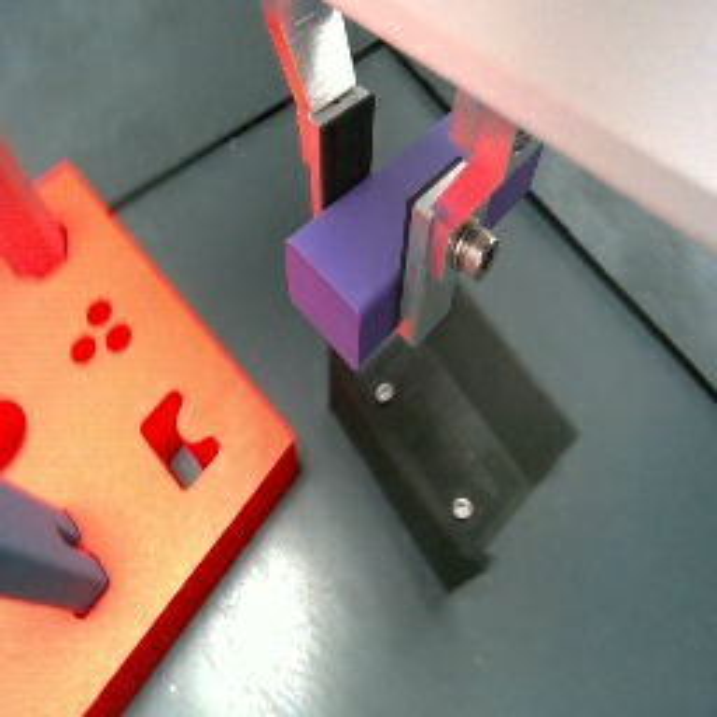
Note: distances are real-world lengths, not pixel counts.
Length of the straight line joining the spot at pixel <225, 152> and the spot at pixel <135, 116>? No need to be exact.

3 inches

Checking: how far is the spot at pixel <169, 320> from my camera right now? No need to be exact.

11 inches

Let me know the depth of the spot at pixel <135, 116>. No need to be exact.

14 inches

Is the gap between the camera and the spot at pixel <558, 163> smaller than 10 inches? Yes or no?

no

What distance separates the spot at pixel <287, 228> from the camera? No need to be exact.

14 inches

